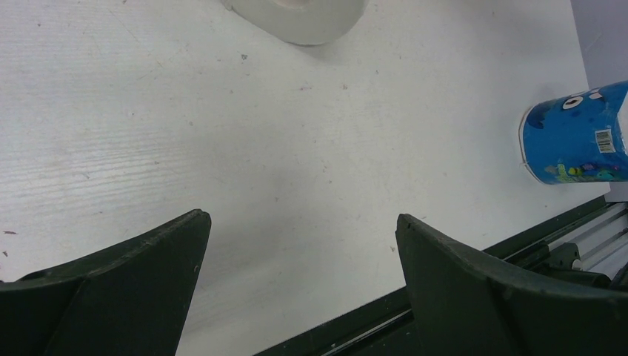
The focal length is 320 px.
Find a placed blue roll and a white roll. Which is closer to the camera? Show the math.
Placed blue roll: pixel (572, 127), depth: about 35.8 cm
White roll: pixel (304, 21), depth: about 23.9 cm
Depths: 23.9 < 35.8
Answer: white roll
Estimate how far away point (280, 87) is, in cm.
26.2
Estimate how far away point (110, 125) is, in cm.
20.4
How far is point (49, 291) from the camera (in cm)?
6.0
